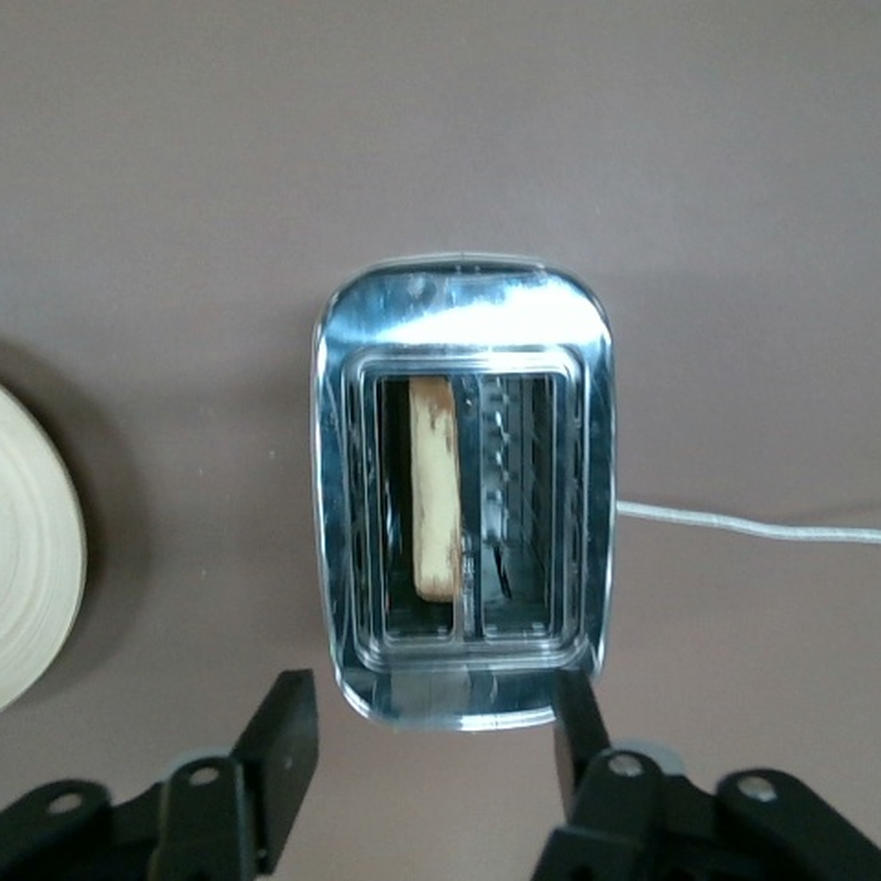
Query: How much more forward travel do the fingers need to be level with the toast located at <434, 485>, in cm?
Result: 18.5 centimeters
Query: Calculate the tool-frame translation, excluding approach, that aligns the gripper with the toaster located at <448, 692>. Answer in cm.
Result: left: 0.4 centimeters / down: 9.7 centimeters
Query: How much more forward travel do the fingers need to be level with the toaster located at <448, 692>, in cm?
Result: 20.3 centimeters
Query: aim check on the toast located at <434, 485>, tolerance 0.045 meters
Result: yes
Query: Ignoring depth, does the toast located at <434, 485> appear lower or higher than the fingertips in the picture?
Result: higher
